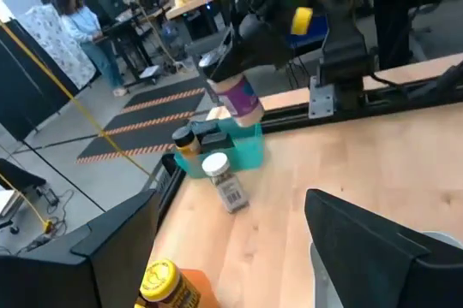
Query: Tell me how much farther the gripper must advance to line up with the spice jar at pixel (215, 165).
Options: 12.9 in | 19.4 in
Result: 12.9 in
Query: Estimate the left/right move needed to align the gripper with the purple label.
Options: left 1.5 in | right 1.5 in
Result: right 1.5 in
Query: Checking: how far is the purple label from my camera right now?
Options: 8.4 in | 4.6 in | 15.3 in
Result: 15.3 in
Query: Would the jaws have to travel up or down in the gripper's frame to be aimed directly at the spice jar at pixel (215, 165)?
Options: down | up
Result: down
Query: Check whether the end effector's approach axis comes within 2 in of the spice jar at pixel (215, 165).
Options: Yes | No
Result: No
